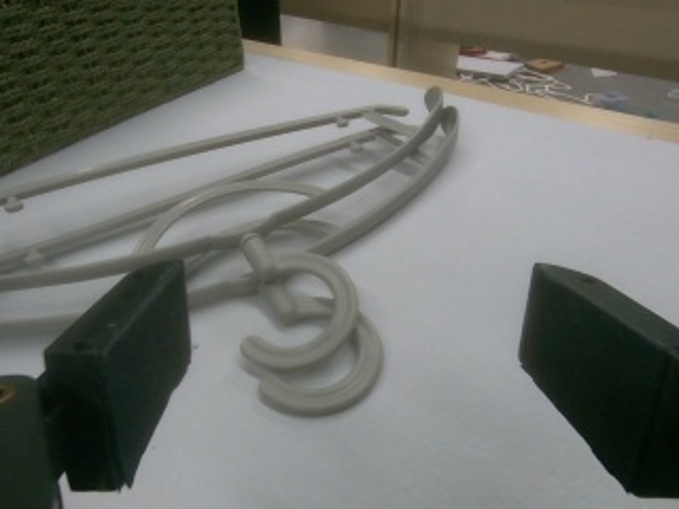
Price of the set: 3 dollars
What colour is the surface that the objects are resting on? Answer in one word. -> White
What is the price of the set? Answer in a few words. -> 3 dollars
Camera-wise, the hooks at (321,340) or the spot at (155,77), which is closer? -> the hooks at (321,340)
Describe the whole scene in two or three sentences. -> Grey plastic clothes hangers lie on a white surface, with their curved hooks facing the camera between two dark gripper jaws. A green woven basket or box stands at the upper left. Beyond the surface's light wooden edge, various items are scattered in the blurry background.
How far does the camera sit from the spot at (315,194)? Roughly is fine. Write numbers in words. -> three hundred nine millimetres
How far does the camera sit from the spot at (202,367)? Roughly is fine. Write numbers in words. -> two hundred ten millimetres
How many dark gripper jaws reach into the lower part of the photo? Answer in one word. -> Two
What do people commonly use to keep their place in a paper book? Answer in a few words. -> A bookmark
